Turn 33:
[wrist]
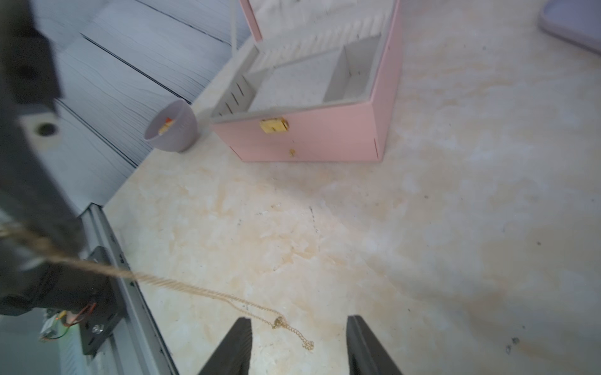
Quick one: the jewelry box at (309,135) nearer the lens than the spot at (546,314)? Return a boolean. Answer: False
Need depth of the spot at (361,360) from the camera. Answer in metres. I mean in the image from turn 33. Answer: 0.073 m.
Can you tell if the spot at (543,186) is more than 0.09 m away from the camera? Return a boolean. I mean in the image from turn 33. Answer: True
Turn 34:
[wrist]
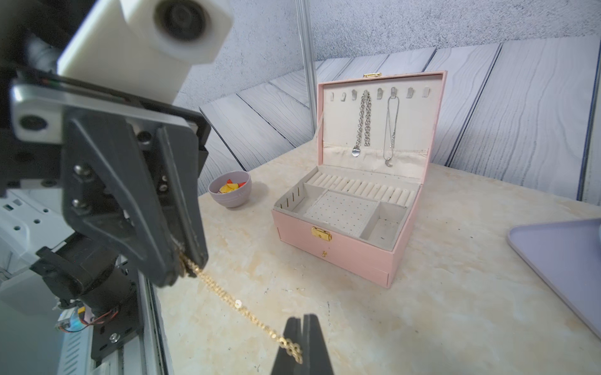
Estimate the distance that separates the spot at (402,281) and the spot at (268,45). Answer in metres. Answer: 0.766 m.
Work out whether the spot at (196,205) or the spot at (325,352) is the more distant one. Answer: The spot at (196,205).
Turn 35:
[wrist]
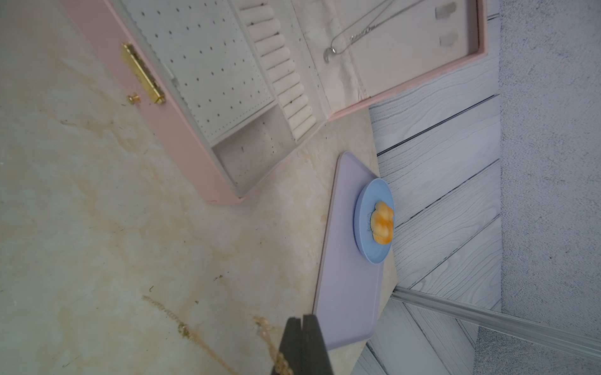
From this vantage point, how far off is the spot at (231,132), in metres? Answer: 0.203 m.
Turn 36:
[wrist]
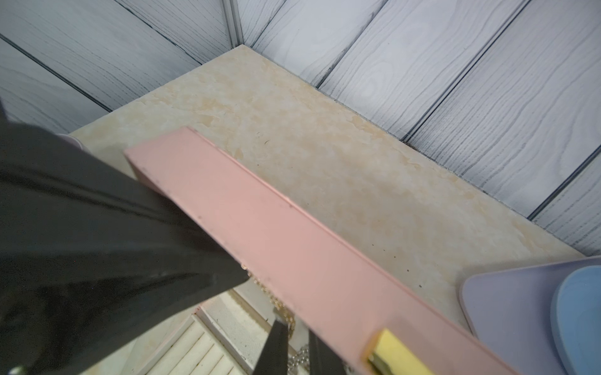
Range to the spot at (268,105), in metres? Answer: 0.446 m.
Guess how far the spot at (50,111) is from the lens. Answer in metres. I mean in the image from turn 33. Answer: 0.102 m.
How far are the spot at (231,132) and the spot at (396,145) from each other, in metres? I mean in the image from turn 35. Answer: 0.458 m.
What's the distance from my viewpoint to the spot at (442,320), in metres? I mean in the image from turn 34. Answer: 0.272 m.
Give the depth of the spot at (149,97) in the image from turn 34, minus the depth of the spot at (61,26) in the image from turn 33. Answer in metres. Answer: -0.342 m.
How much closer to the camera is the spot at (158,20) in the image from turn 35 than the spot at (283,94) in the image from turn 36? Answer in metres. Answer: 0.302 m.
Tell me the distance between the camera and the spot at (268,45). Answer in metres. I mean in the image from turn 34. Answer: 0.741 m.
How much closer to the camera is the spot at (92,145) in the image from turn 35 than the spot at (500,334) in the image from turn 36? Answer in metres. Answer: 0.064 m.
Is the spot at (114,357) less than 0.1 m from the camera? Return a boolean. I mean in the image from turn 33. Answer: False
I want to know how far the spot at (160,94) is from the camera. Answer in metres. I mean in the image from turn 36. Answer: 0.457 m.
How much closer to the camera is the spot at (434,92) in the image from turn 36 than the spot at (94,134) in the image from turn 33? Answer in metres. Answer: 0.171 m.
